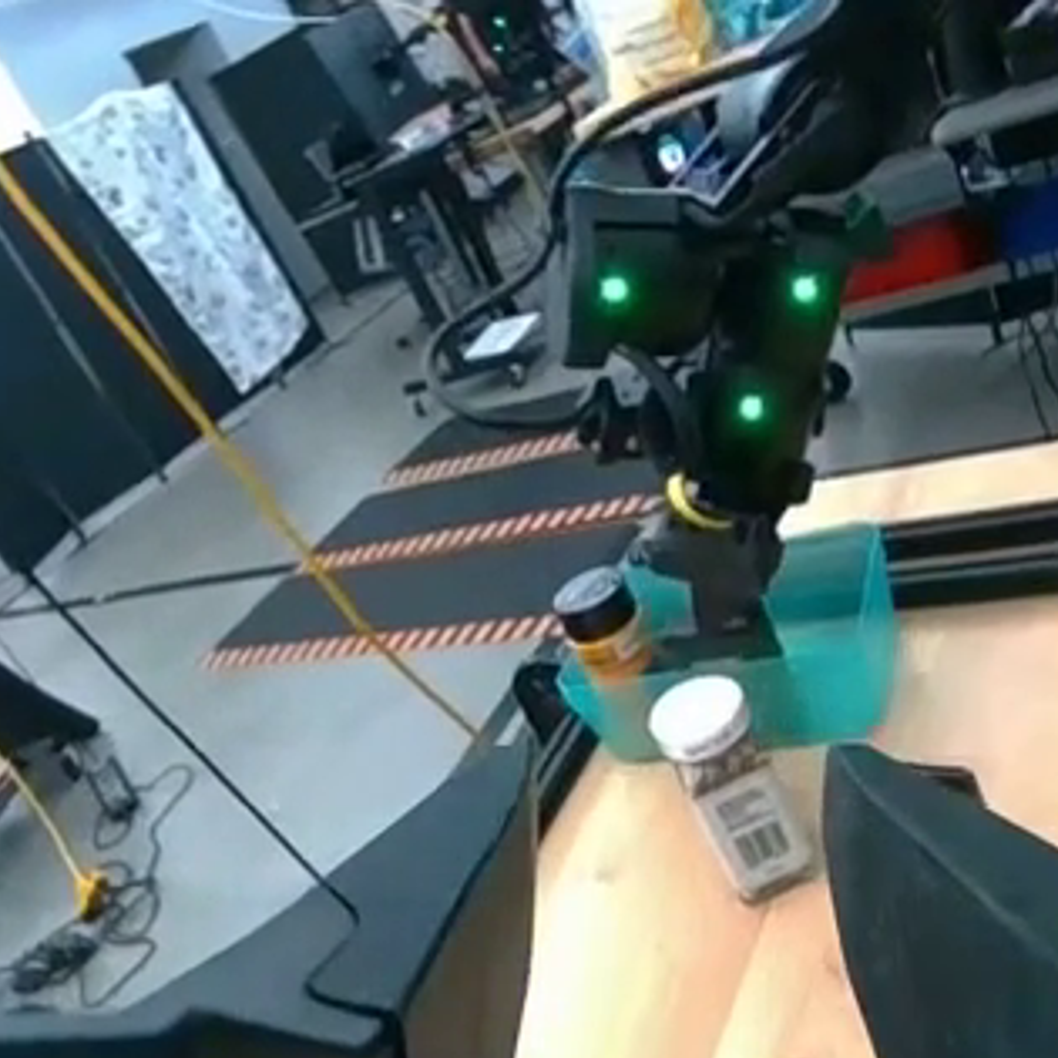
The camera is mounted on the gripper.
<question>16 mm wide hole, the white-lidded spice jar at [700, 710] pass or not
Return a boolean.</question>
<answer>false</answer>
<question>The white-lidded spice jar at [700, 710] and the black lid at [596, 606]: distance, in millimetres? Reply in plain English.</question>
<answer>~137 mm</answer>
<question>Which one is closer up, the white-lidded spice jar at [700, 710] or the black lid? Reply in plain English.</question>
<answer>It looks like the white-lidded spice jar is nearer.</answer>
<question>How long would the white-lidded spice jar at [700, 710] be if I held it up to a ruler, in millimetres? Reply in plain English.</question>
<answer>Best guess, 114 mm.</answer>
